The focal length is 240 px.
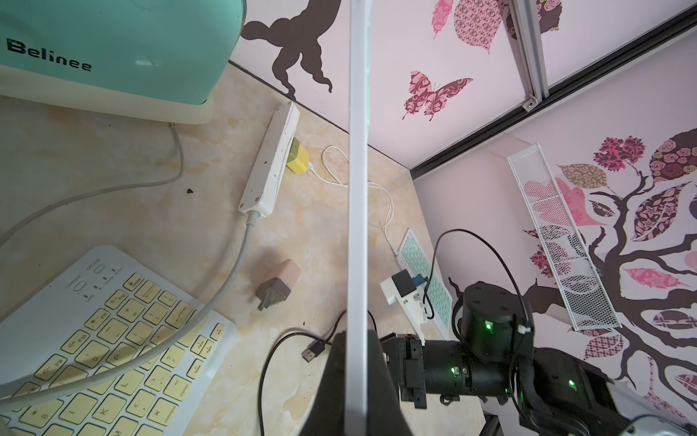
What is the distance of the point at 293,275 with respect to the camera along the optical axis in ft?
1.011

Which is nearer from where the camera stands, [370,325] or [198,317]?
[198,317]

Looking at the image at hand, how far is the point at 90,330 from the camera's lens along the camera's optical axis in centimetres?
19.3

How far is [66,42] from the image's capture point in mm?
192

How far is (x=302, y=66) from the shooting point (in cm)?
50.0

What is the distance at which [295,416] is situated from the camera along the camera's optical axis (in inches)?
11.26

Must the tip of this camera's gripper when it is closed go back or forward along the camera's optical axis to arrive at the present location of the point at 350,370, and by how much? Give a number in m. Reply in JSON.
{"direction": "back", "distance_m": 0.035}

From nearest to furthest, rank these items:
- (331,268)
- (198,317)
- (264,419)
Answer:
(198,317), (264,419), (331,268)

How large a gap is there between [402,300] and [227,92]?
1.324 ft

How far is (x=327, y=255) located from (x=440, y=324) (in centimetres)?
40.2

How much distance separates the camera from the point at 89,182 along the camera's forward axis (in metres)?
0.228

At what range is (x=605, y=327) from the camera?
1.876 ft

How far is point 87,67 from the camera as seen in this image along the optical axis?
8.33 inches

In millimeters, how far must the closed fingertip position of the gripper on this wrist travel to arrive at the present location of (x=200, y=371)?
222

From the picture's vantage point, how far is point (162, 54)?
0.748 ft

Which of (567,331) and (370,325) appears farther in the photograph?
(567,331)

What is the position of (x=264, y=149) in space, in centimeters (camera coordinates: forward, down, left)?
(38.7, -8.9, 13.7)

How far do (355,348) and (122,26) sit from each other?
286 mm

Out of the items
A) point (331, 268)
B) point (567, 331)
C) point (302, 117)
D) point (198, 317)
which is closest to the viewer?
point (198, 317)

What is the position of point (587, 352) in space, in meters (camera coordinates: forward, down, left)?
(0.585, 0.322, -0.568)

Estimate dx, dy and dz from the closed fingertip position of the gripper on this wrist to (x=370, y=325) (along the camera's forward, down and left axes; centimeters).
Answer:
(34.1, 14.4, -3.5)

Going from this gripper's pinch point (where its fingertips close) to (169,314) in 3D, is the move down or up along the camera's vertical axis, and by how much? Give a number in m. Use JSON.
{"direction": "down", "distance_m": 0.044}

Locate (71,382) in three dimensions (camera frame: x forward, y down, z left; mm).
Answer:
(176, 117, 202)

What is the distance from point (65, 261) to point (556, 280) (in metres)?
0.906

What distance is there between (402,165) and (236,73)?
63.3cm

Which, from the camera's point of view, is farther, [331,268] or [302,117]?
[302,117]

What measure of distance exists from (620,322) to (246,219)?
2.707 feet
